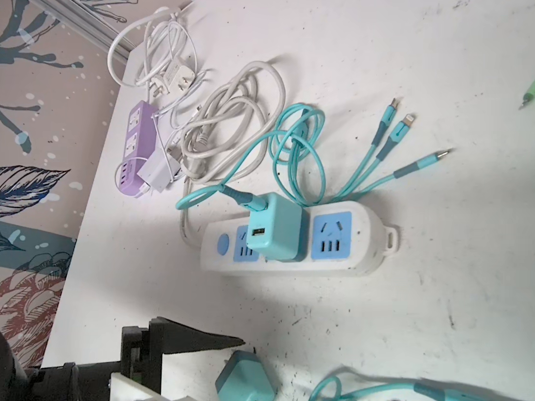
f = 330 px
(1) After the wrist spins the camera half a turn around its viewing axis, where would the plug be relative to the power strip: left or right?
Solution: Right.
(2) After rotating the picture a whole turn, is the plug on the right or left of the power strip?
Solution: Left.
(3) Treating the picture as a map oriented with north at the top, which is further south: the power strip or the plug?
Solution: The plug.
